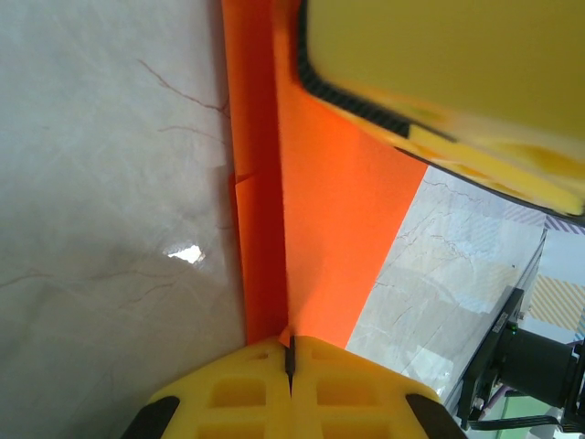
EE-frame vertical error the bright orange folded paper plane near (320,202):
1.5 inches up
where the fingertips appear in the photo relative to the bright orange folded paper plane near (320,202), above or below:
below
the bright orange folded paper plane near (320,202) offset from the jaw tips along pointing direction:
0.6 inches
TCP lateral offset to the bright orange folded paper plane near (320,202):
0.3 inches to the right
